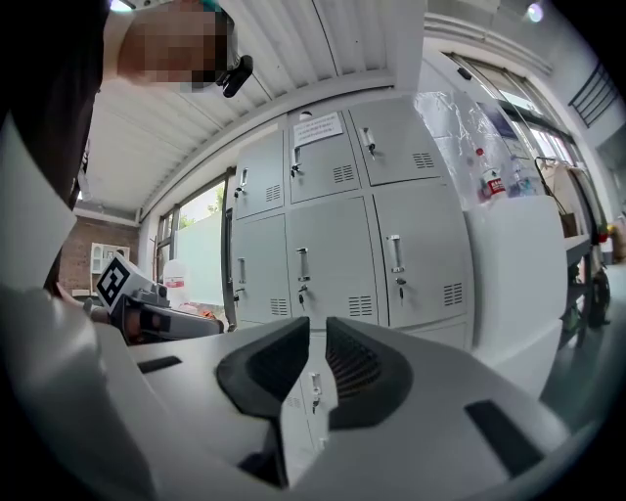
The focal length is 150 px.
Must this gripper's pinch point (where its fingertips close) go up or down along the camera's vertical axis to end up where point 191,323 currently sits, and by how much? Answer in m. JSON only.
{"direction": "down", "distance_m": 0.039}

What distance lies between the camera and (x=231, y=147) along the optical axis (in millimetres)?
1487

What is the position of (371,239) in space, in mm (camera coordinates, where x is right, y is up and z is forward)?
(172, 26, 441)

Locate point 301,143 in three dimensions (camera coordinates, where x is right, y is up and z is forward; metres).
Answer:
(-0.061, 0.459, 0.572)

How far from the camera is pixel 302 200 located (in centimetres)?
53.5

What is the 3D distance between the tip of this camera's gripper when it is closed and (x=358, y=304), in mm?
372

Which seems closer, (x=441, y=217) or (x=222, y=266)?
(x=441, y=217)

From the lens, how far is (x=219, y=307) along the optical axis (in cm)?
162.3

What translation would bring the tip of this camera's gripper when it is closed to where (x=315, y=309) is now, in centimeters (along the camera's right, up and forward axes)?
(0.6, -15.1, 35.7)

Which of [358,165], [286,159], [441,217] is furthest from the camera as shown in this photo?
[286,159]

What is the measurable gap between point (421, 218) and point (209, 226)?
7.775 ft

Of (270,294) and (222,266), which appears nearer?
(270,294)

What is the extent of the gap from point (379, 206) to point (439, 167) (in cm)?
27.6

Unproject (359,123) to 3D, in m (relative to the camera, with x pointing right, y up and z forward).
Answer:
(0.181, 0.513, 0.494)

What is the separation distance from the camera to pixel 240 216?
632 mm

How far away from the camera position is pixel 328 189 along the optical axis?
0.507 m

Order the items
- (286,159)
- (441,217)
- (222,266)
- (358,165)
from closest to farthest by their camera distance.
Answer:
(441,217) < (358,165) < (286,159) < (222,266)

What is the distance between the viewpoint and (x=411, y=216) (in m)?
0.406

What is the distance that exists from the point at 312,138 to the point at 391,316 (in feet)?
2.432

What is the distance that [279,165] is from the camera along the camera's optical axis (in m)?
0.594

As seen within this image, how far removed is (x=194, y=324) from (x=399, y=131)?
0.779m

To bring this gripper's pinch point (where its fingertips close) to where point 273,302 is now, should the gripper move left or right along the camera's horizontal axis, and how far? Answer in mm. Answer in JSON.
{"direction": "left", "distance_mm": 153}

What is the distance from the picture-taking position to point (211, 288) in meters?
1.721

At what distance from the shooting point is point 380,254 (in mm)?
427

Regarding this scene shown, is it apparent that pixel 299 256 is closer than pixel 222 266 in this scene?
Yes

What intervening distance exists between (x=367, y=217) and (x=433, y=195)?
237 mm

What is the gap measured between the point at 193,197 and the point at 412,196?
324.3 centimetres
